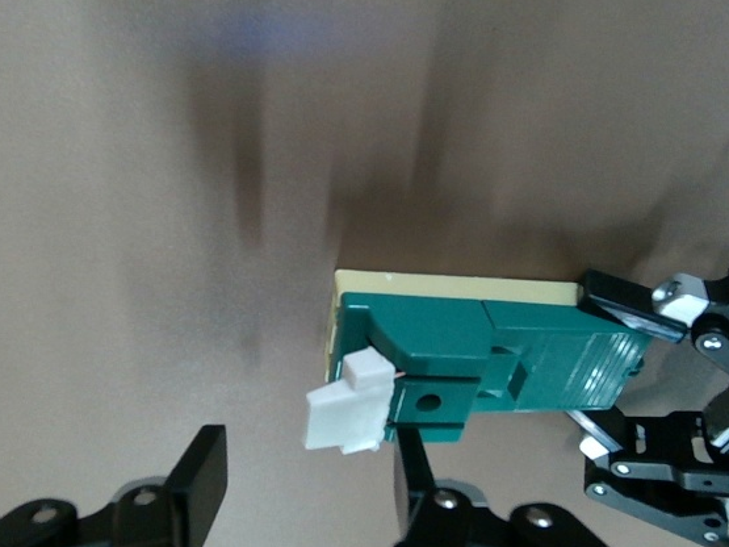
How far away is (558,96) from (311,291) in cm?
11.0

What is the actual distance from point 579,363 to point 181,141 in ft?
0.530

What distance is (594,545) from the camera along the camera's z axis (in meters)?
0.101

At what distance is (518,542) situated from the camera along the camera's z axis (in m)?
0.106

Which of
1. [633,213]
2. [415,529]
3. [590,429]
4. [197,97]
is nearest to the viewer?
[415,529]

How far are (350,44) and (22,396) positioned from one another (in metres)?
0.185

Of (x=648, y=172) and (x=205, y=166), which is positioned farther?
(x=648, y=172)

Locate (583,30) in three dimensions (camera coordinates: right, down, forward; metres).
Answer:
(0.069, -0.076, 0.160)

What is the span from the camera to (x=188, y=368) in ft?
0.670

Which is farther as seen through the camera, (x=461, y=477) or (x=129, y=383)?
(x=461, y=477)

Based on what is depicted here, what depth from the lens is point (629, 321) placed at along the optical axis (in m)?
0.188

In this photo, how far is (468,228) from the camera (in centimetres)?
19.0

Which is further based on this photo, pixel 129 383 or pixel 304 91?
pixel 129 383

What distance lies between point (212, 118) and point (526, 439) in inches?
8.21

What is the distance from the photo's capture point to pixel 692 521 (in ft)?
0.736

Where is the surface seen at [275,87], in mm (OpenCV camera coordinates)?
(-28, -57, 155)

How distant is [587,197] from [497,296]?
5.0cm

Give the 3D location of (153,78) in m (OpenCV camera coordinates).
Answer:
(-0.063, -0.058, 0.148)

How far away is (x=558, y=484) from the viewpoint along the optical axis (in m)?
0.279

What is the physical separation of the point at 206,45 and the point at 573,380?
0.174 meters

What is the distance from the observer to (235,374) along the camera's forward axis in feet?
0.685

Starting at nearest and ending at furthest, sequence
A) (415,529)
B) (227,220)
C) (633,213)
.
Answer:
(415,529) → (227,220) → (633,213)

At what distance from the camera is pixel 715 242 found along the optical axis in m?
0.210
